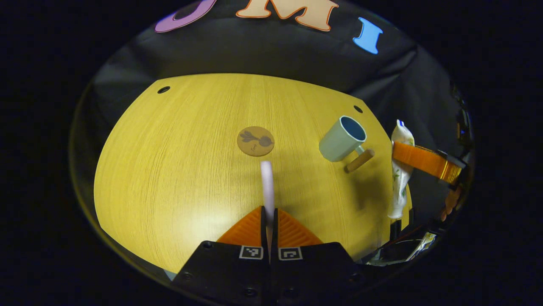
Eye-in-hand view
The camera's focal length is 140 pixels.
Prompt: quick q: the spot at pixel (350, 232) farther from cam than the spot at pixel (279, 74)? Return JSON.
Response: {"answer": false}

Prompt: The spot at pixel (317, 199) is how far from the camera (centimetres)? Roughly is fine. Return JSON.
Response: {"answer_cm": 22}

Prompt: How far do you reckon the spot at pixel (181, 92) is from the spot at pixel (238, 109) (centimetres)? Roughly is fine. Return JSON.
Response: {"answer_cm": 19}

